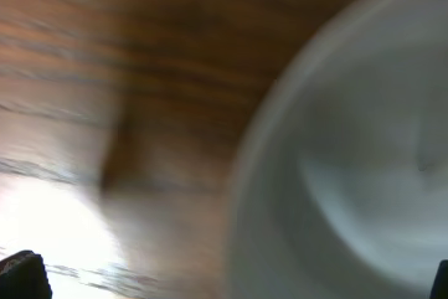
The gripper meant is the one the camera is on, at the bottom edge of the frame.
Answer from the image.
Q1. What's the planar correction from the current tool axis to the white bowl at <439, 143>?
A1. right: 6.3 cm and up: 2.0 cm

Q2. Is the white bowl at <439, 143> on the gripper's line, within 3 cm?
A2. no

